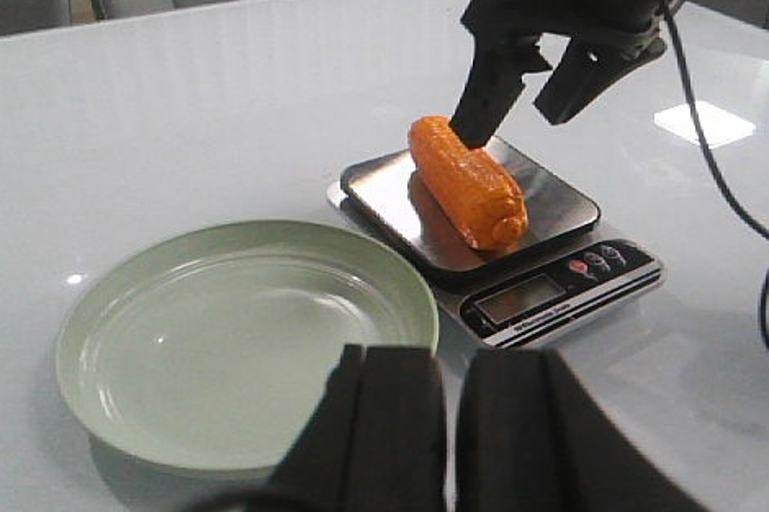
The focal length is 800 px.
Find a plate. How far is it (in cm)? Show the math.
Pixel: (198, 352)
Opposite edges: (98, 438), (368, 239)
Size in the image = sqrt((368 - 98)**2 + (438 - 239)**2) = 335 px
True size ~ 19.3 cm
Depth = focal length * true size / size in the image = 800 * 19.3 / 335 = 46.1 cm
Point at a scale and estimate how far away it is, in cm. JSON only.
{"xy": [519, 295], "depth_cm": 47.7}
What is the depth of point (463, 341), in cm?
47.1
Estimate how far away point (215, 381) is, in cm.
42.8
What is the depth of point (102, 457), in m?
0.392
